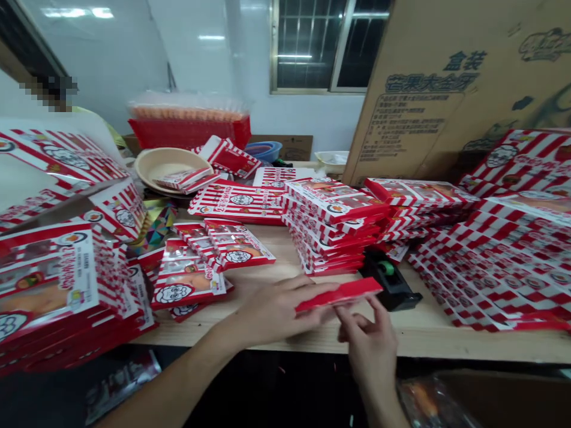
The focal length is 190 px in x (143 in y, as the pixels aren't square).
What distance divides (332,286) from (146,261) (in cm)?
47.1

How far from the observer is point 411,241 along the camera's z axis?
544mm

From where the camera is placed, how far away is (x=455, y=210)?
0.460 metres

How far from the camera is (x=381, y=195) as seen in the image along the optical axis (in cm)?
41.3

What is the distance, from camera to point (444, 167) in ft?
1.785

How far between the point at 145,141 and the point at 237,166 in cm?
40.6

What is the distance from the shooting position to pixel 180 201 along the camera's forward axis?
684mm

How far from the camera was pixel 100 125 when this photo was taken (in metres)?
1.052

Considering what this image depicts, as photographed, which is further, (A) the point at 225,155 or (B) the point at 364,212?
(A) the point at 225,155

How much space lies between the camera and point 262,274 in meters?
0.469

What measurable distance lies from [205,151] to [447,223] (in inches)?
32.68

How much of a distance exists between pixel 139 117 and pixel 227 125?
34.3cm

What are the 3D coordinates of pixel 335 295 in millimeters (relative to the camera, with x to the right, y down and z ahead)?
(62, 136, 243)

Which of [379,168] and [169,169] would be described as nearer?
[379,168]

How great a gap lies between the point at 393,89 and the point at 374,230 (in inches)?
14.66

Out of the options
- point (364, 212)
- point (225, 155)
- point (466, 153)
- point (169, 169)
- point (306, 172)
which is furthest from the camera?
point (306, 172)

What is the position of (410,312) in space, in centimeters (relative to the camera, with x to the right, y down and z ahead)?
(25.5, 26.9, 40.7)

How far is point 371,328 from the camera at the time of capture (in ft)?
0.876

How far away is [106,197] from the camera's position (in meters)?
0.391

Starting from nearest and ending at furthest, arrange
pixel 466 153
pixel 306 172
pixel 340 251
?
pixel 340 251
pixel 466 153
pixel 306 172

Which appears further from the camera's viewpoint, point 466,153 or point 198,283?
point 466,153

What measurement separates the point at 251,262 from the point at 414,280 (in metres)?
0.407

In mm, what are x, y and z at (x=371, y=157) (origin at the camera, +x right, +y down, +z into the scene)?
(215, -189, 487)
